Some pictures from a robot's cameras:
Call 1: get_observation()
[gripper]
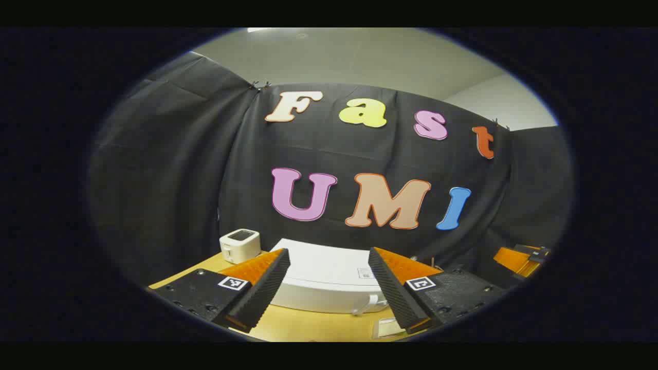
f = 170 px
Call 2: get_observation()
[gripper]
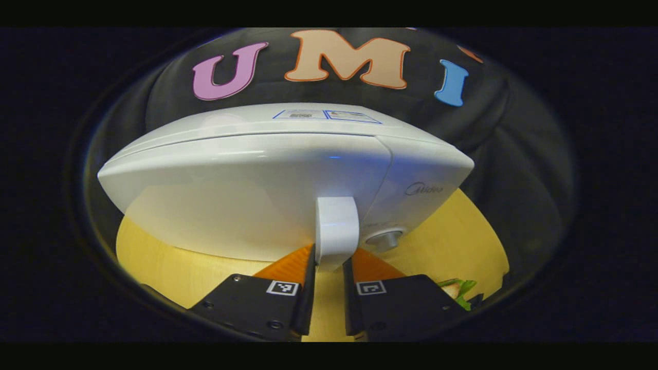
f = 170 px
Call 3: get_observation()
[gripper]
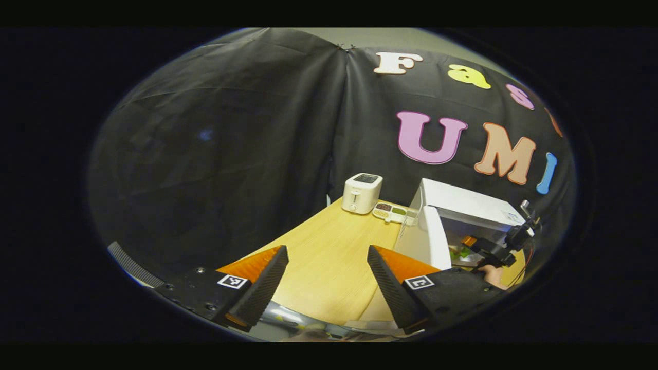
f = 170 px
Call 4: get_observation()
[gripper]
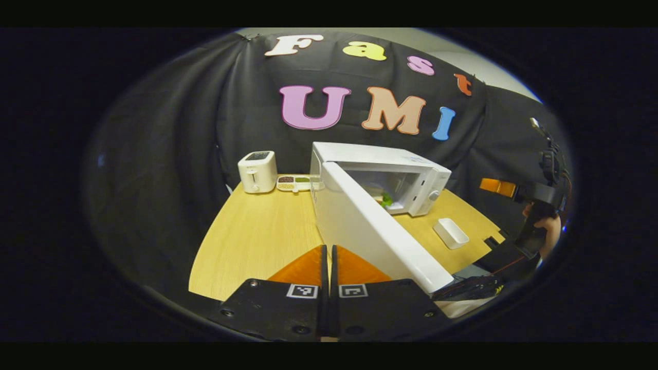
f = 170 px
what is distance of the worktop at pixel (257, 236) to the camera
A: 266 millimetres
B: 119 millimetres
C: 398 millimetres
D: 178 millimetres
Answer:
C
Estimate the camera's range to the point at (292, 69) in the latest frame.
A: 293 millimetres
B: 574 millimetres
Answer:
B
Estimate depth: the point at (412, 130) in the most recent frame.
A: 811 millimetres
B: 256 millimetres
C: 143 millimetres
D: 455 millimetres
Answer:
A
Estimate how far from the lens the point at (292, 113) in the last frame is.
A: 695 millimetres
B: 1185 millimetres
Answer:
A
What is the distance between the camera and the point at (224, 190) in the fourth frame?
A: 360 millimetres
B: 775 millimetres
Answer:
B
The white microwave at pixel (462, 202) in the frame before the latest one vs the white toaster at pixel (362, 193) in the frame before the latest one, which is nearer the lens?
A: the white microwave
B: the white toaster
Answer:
A
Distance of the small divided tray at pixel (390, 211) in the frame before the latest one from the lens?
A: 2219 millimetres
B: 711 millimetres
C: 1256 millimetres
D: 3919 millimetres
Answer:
B
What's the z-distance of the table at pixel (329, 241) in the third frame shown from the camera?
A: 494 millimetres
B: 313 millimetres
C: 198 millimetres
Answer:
A
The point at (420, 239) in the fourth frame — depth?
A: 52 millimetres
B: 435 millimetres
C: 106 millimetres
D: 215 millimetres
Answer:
B
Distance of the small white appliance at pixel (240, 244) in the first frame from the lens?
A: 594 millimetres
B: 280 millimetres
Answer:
A
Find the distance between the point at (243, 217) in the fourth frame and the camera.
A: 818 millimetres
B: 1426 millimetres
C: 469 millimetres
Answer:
C
